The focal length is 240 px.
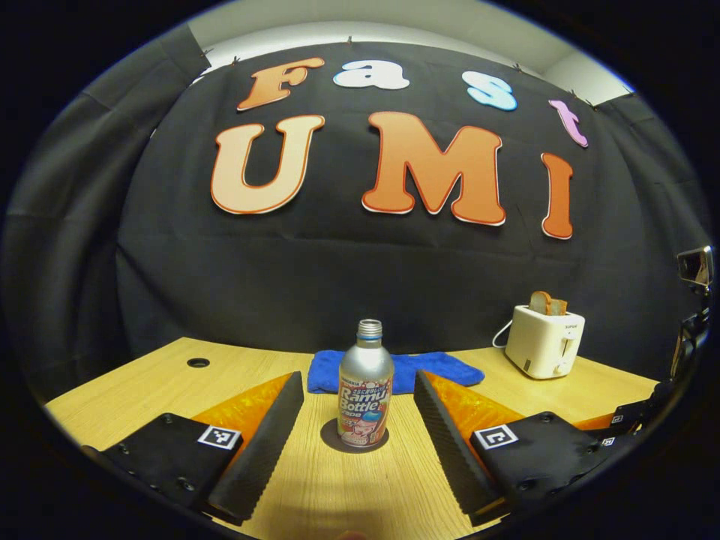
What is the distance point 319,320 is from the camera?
51.5cm

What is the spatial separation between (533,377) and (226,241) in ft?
2.471

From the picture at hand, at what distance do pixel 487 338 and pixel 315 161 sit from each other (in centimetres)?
67.8

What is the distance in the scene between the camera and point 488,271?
0.540m

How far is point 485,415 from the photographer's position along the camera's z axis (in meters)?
0.081

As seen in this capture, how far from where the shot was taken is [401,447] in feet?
0.686

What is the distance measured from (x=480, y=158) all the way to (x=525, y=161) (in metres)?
0.181

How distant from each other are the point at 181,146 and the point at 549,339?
107.2 centimetres

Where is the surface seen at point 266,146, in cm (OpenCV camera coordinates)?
(-22.5, -34.4, 48.2)

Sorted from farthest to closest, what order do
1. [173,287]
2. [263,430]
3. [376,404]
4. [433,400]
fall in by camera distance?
[173,287] > [376,404] > [433,400] > [263,430]

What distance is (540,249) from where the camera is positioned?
0.545 meters

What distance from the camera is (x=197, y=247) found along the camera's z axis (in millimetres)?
468

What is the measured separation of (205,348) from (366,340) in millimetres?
460

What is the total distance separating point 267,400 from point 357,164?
0.517 m

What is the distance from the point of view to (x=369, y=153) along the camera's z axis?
1.597 ft

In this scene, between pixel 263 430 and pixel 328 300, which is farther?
pixel 328 300

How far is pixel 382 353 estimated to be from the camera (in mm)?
213

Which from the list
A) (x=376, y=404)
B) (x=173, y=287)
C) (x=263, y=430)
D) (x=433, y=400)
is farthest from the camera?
(x=173, y=287)

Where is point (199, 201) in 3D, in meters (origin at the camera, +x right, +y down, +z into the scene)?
(-0.388, -0.192, 0.465)

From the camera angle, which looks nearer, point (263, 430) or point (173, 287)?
point (263, 430)

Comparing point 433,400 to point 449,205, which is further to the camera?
point 449,205

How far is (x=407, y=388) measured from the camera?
1.162 feet

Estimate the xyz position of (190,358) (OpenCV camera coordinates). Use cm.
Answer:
(-36.1, 21.4, 38.3)
